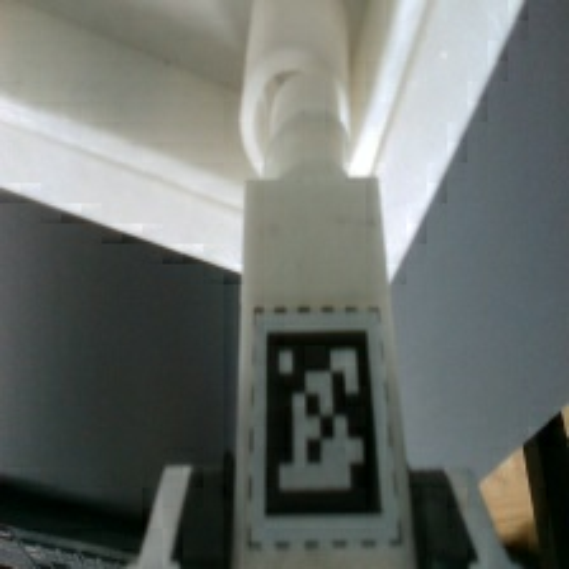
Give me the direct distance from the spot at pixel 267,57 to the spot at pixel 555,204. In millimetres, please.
132
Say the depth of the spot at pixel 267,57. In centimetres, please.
11.7
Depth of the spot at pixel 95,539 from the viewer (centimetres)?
39.8
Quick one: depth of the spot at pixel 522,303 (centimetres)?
20.3
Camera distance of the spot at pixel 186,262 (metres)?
0.204
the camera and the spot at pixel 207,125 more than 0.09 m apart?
Yep
